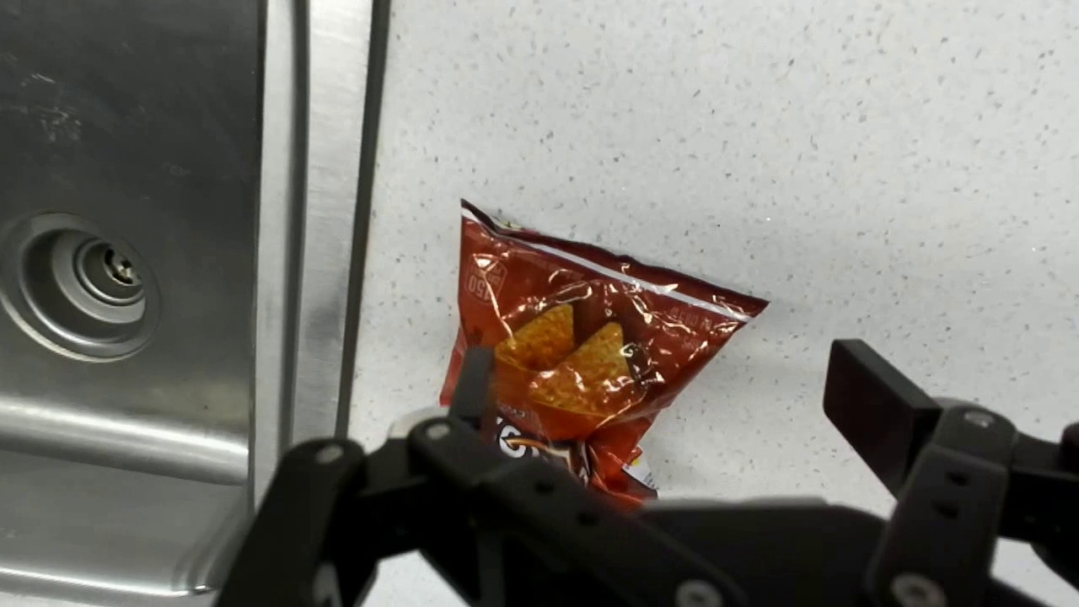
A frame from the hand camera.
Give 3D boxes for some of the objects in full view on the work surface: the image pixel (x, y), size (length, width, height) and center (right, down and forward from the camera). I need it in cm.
1. red chip bag: [589, 343], [12.4, 10.9, 6.3], [1.5, 2.5, 27.8] cm

